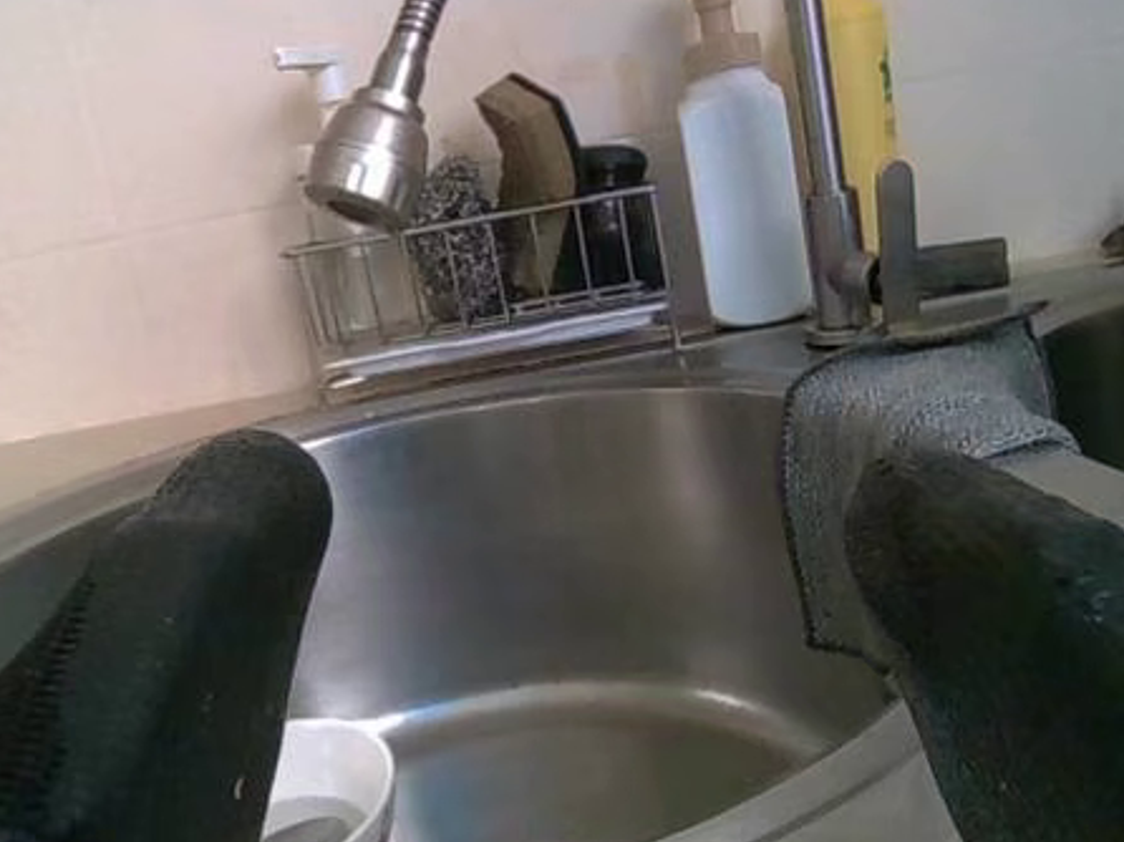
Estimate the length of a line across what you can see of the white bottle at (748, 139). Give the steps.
True size ≈ 5.5 cm
Endpoints: (684, 150), (788, 133)
Apparent size = sqrt((788 - 684)^2 + (150 - 133)^2) = 105 px
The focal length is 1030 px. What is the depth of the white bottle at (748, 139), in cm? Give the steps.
Depth = focal length * true size / apparent size = 1030 * 5.5 / 105 = 54.0 cm
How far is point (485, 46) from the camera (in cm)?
60.6
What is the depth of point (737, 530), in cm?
48.6
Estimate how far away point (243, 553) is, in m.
0.079
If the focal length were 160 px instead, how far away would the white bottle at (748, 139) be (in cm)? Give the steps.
Depth = focal length * true size / apparent size = 160 * 5.5 / 105 = 8.4 cm
